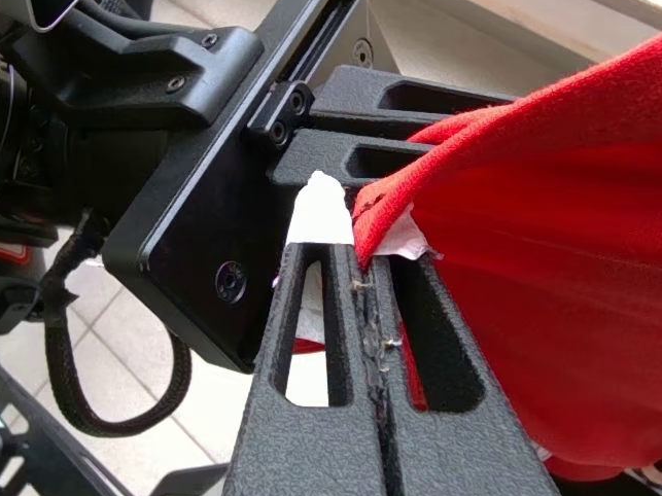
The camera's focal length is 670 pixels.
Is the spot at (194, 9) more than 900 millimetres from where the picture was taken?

yes

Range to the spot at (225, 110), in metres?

around 0.17 metres

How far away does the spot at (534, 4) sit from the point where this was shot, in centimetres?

around 100 centimetres

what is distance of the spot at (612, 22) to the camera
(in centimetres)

around 90 centimetres

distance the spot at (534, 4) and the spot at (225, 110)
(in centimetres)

around 96 centimetres

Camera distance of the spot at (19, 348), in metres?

around 1.31 metres

